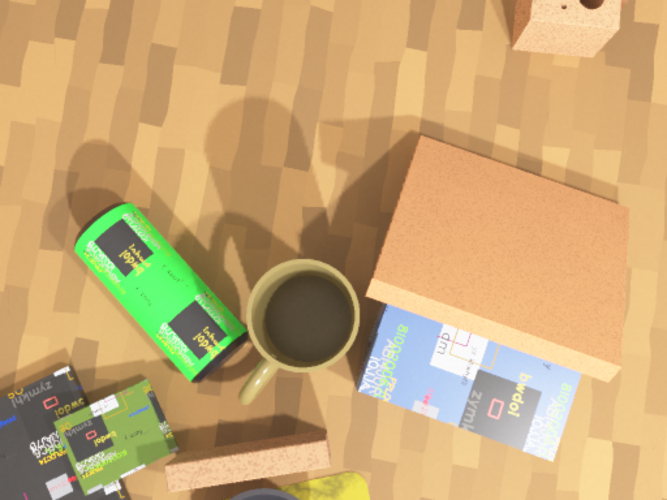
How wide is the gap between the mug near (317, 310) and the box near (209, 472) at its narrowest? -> approximately 31 mm
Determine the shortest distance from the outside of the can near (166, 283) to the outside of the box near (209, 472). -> approximately 48 mm
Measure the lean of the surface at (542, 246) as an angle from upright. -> approximately 55 deg
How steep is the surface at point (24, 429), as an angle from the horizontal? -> approximately 0 deg
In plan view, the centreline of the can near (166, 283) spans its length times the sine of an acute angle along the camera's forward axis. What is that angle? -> approximately 48 deg
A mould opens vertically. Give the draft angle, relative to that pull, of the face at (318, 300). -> approximately 90 deg
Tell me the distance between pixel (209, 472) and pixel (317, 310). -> approximately 140 mm
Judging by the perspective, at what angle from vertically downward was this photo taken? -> approximately 6 deg
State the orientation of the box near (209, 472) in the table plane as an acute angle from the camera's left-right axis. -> approximately 9 deg
